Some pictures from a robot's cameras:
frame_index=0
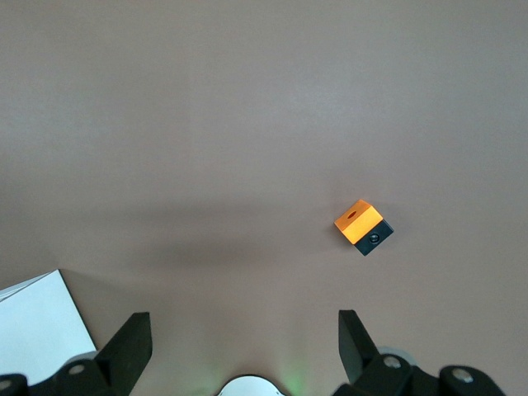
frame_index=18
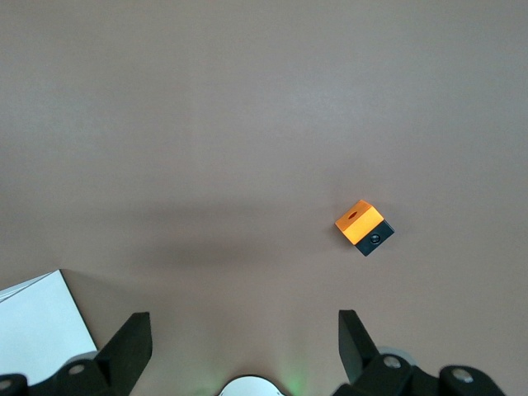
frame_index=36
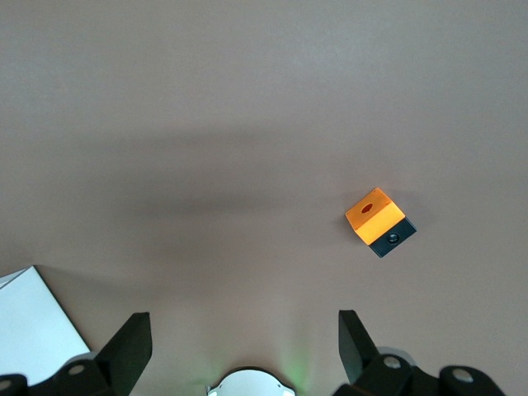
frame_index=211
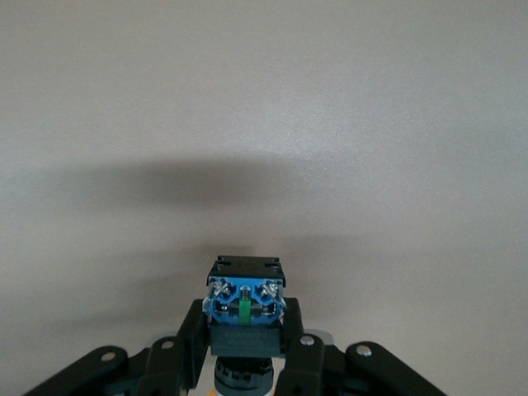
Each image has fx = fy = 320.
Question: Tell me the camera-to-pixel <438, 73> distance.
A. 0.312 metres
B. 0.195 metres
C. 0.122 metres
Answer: B. 0.195 metres

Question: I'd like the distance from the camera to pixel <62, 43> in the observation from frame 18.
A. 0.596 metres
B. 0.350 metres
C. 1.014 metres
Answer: A. 0.596 metres

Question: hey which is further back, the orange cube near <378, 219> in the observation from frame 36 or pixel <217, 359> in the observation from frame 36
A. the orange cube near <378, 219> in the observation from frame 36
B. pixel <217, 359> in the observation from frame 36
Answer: B. pixel <217, 359> in the observation from frame 36

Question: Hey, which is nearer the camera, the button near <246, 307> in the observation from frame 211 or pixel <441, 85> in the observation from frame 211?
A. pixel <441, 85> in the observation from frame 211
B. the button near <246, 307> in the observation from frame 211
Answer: B. the button near <246, 307> in the observation from frame 211

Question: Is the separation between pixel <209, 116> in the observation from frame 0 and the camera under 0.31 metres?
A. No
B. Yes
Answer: A. No

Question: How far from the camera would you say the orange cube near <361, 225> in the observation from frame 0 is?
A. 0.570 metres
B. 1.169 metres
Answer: A. 0.570 metres

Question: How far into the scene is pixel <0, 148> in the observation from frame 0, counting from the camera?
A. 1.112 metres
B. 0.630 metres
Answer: B. 0.630 metres

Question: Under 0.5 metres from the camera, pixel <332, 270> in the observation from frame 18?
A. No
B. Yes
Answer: A. No

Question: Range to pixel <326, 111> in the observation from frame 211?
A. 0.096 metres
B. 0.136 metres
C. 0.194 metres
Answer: C. 0.194 metres

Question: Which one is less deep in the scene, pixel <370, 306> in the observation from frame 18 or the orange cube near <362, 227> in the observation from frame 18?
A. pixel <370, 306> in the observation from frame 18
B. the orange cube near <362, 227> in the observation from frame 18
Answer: B. the orange cube near <362, 227> in the observation from frame 18

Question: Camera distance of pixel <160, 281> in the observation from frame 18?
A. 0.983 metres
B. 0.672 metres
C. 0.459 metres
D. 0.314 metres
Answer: B. 0.672 metres

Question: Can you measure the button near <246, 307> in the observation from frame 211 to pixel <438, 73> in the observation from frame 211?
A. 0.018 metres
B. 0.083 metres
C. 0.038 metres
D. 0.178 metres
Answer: D. 0.178 metres

